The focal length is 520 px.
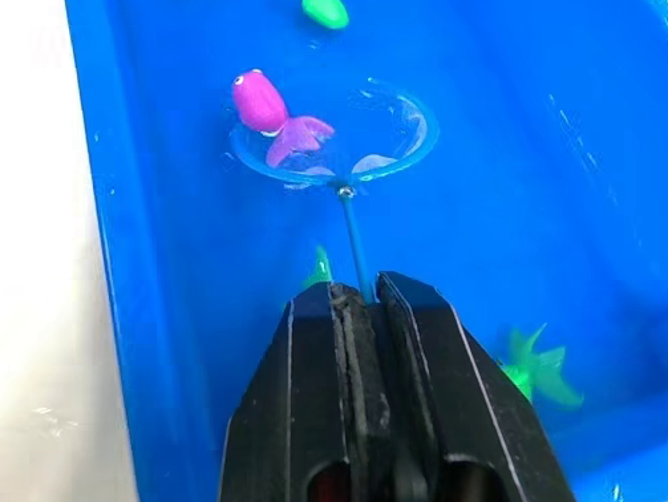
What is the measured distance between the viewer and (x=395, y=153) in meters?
0.192

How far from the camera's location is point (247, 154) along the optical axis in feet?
0.586

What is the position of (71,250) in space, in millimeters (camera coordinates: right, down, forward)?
(-94, 0, 184)

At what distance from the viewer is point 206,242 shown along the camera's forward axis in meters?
0.178

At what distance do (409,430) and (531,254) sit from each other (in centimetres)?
15.2

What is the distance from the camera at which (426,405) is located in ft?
0.202

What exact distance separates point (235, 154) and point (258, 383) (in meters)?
0.131

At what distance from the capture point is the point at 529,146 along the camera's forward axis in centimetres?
21.8

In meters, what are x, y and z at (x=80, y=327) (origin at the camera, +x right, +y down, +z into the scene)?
(-0.086, 0.026, 0.175)

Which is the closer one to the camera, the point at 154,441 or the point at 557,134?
the point at 154,441

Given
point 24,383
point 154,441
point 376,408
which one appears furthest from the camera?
point 24,383

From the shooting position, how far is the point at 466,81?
0.745 ft

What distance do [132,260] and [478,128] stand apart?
157 mm

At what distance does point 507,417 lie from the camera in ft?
0.200

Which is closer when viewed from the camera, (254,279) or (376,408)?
(376,408)

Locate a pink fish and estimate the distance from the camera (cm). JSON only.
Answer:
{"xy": [264, 106], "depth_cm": 18.0}

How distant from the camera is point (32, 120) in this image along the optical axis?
207mm

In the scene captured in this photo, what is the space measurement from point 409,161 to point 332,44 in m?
0.073

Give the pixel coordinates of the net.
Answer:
(335, 149)
